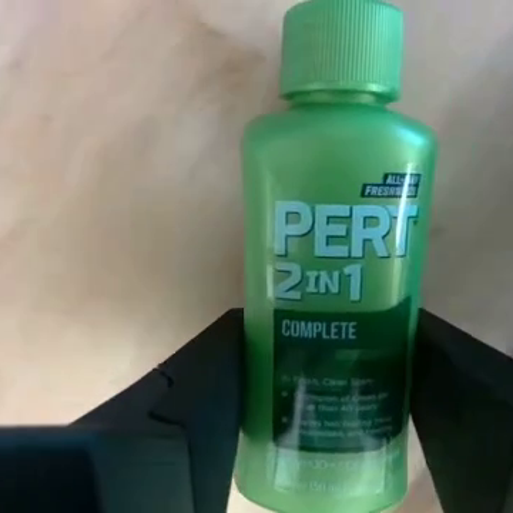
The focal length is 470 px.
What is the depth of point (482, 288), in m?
0.111
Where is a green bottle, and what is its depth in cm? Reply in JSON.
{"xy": [338, 156], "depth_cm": 8.0}
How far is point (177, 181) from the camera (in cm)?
10.4
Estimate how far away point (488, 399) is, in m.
0.066
